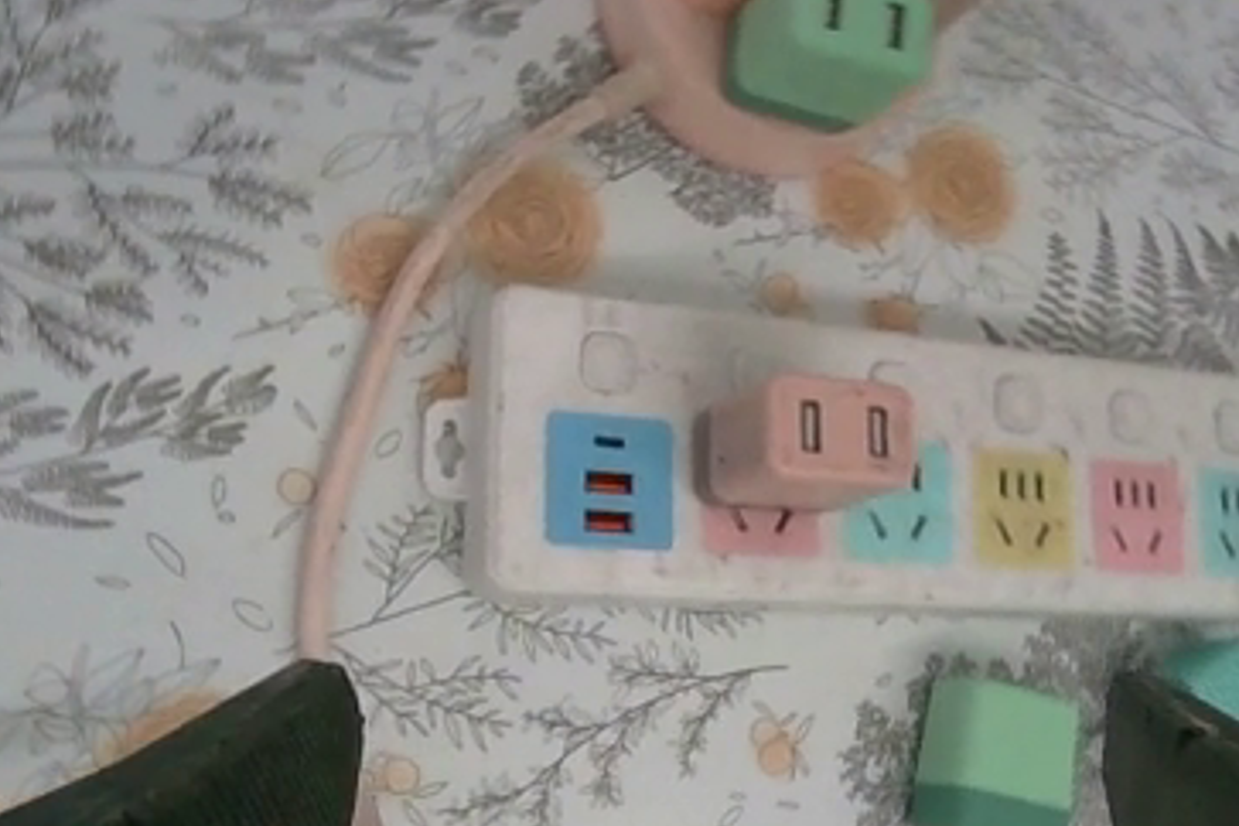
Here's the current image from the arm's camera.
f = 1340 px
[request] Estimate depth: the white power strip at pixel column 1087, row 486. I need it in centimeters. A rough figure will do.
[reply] 40 cm
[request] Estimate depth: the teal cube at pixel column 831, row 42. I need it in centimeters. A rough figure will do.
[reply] 33 cm
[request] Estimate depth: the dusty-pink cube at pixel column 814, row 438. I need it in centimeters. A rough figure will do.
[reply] 31 cm
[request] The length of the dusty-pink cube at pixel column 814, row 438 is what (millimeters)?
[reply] 52 mm
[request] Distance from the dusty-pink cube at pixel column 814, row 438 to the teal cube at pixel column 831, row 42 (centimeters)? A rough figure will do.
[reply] 10 cm
